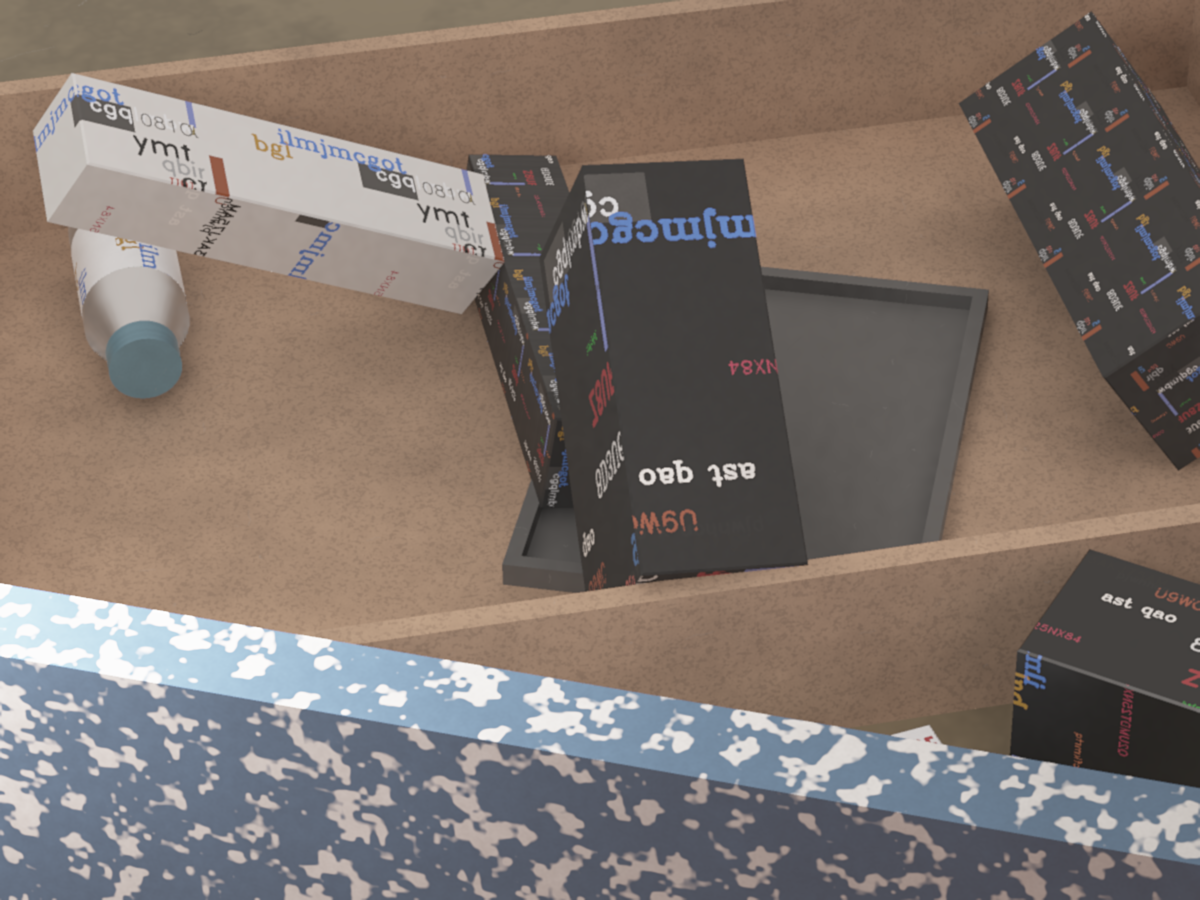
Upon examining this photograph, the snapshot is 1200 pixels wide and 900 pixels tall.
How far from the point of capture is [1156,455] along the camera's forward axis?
4.979ft

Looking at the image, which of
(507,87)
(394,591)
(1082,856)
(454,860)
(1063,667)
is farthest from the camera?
(507,87)

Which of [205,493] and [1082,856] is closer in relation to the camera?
[1082,856]

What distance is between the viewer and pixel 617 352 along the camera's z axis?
136.5cm

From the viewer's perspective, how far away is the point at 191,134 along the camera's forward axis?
1.482 meters

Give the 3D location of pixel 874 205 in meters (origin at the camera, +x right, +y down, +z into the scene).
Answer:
(0.121, -0.108, 1.662)

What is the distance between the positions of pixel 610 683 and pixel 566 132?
395mm

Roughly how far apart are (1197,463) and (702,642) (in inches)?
10.45

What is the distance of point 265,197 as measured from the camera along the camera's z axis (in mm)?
1483

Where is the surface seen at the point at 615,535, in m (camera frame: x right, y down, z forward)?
(0.006, 0.031, 1.372)

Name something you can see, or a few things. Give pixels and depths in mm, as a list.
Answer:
- box (668,376): 1366 mm

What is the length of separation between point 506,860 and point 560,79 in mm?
975

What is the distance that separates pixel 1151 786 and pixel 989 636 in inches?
27.34

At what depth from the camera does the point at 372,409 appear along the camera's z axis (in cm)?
154.9

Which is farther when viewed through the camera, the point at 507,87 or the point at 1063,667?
the point at 507,87

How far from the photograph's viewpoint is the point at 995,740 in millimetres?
1389

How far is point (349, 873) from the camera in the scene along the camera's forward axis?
0.733m

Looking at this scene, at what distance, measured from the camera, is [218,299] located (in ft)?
5.291
